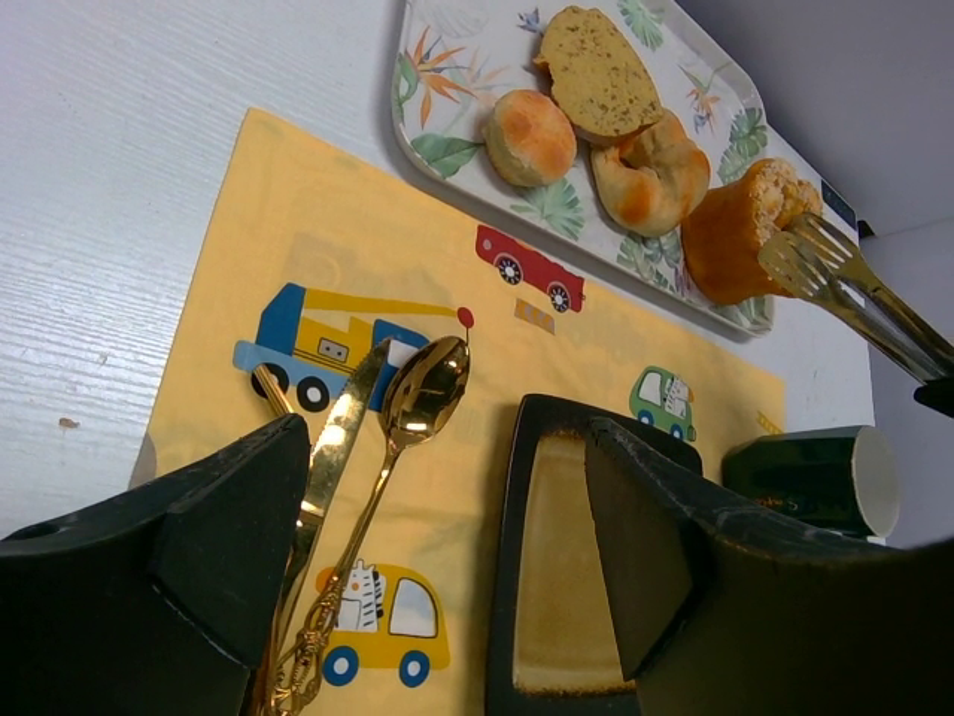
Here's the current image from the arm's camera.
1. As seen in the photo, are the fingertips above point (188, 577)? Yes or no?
Yes.
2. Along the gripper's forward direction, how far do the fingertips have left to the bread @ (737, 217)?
Close to 32 centimeters.
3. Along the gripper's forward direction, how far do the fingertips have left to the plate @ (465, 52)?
Close to 34 centimeters.
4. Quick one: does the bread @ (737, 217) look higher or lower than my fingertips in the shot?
In the shot, the bread @ (737, 217) appears higher than the fingertips.
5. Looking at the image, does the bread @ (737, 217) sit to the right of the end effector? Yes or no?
yes
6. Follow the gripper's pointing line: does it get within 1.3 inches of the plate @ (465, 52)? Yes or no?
no
